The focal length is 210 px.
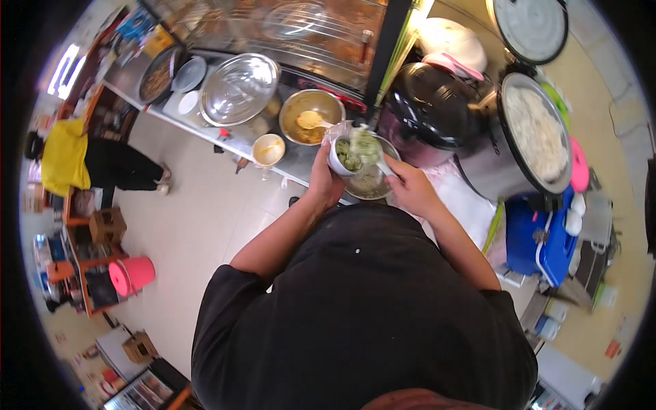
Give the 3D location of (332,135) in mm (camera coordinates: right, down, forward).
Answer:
(-23, -147, 426)

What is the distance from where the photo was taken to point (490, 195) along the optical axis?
641 mm

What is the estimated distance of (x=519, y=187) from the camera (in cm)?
58.1

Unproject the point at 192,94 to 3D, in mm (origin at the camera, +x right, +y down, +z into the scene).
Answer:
(-505, -368, 492)

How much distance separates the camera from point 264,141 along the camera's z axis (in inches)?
23.57

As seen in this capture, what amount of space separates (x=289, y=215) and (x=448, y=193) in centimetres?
50.8

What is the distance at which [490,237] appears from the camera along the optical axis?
25.79 inches

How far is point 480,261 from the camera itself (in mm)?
346

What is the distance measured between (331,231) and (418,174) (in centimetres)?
20.0

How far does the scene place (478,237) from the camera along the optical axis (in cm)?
63.8

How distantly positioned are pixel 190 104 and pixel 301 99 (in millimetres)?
385

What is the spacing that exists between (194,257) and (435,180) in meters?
1.996

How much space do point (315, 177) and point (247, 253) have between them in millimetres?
201

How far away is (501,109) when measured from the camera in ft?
1.220

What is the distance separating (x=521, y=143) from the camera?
0.423m

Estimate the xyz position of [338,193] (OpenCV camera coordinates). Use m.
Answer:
(-0.010, -0.025, 0.447)

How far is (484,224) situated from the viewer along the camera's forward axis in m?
0.640
